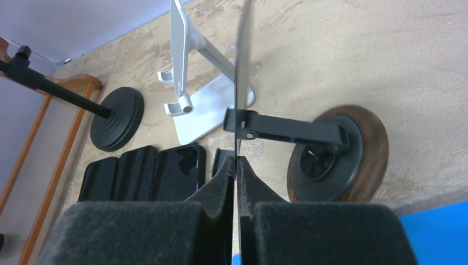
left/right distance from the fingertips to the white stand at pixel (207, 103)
Left: 0.037 meters
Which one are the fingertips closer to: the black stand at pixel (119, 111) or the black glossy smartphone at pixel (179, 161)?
The black glossy smartphone
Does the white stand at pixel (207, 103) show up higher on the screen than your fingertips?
Yes
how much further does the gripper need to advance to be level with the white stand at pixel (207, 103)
Around 0.138 meters
